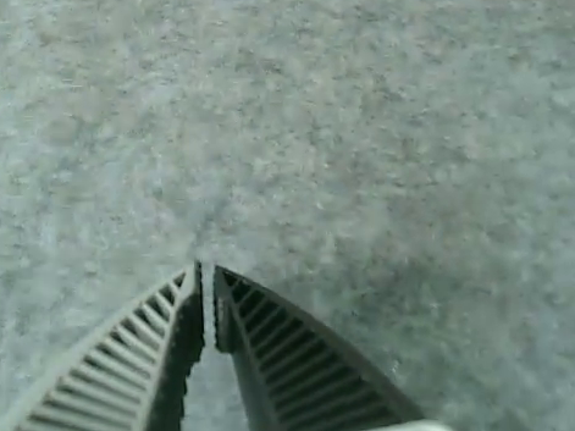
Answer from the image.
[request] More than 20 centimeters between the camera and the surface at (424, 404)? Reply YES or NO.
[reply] NO
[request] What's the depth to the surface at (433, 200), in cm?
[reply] The surface at (433, 200) sits about 20.4 centimeters away.
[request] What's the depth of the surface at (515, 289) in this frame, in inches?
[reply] Roughly 7.4 inches.
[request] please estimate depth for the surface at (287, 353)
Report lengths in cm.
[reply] Close to 10.3 centimeters.
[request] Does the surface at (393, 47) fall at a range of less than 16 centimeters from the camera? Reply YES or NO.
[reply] NO
